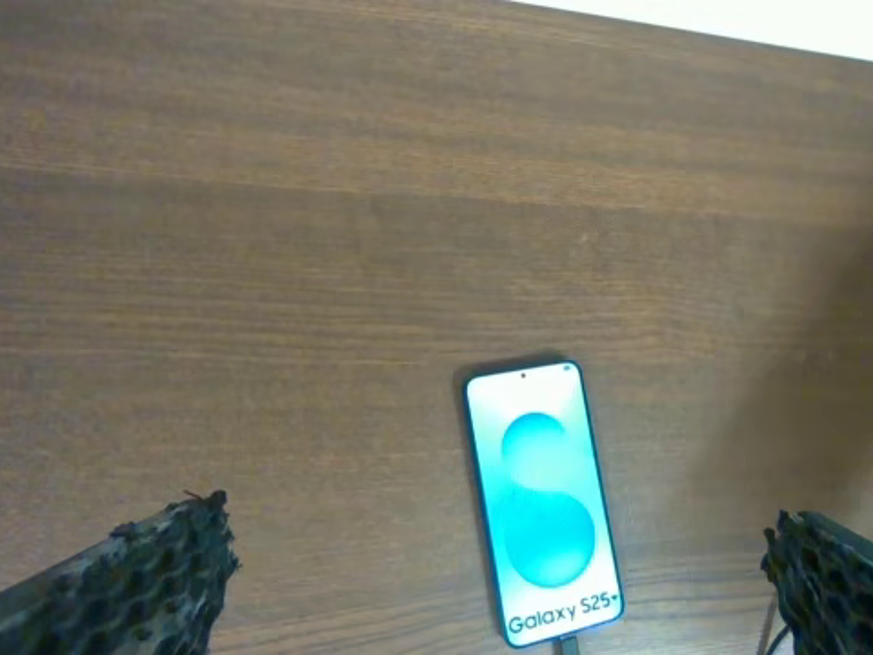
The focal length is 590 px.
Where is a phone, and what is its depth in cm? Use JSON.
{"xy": [530, 417], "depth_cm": 35.6}
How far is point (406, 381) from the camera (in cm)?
34.9
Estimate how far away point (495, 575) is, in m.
0.340
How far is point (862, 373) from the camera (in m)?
0.442
